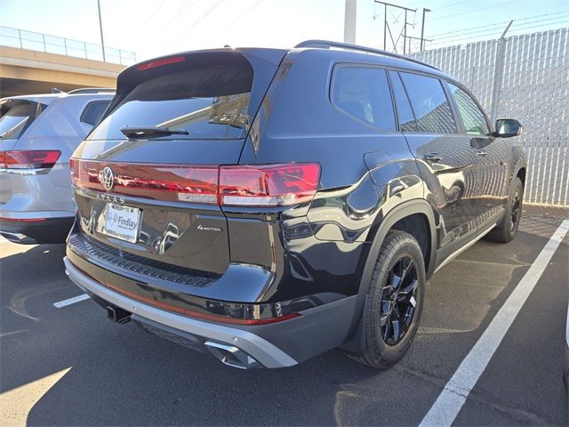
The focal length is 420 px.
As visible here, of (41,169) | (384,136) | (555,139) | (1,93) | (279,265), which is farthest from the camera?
(1,93)

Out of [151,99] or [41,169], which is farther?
[41,169]

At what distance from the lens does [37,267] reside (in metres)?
4.62

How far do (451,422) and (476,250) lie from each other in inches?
128

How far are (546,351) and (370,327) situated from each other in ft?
4.62

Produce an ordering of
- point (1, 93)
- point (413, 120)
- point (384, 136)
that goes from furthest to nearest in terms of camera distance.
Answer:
1. point (1, 93)
2. point (413, 120)
3. point (384, 136)

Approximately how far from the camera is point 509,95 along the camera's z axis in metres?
8.31

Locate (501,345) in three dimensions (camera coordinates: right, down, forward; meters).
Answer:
(1.49, 0.90, 2.88)

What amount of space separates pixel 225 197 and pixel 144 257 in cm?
68

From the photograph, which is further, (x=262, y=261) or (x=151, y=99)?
(x=151, y=99)

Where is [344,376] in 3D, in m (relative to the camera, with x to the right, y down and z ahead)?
(0.37, 1.00, 2.58)

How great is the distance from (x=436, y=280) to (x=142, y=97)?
121 inches

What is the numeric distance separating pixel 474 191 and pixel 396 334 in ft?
5.29

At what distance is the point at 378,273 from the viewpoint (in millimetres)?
2273

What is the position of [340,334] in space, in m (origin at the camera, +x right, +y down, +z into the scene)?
(0.28, 0.61, 2.12)

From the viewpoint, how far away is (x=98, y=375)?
264 centimetres

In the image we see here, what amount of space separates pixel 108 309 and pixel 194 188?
96 cm

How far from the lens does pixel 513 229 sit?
210 inches

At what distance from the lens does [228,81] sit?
212 centimetres

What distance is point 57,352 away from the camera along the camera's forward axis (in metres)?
2.92

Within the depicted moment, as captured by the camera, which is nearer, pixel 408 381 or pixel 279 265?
pixel 279 265

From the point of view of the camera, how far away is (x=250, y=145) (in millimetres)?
1821

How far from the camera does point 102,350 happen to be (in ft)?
9.61
